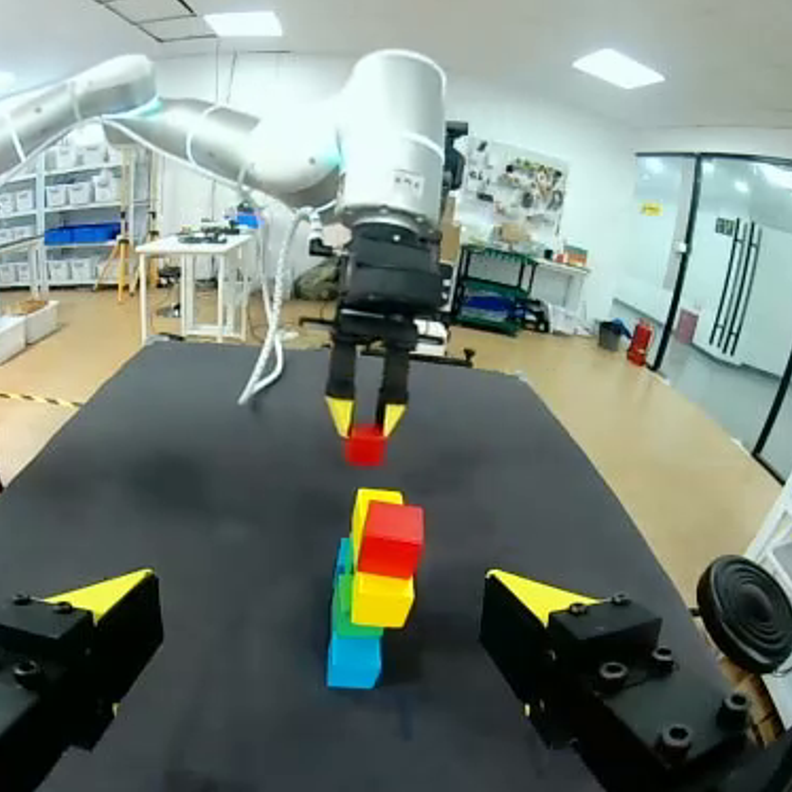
The red cube at (392, 532) is how far from the camera? (in millimeters) Answer in a sentence.
It's roughly 222 millimeters from the lens.

The yellow cube at (382, 600) is how far from the camera? (in millimeters) Answer in a sentence.
It's roughly 226 millimeters from the lens.

the red cube at (392, 532) how wide
(in millimeters) Tell me briefly.
Around 31 millimeters across.

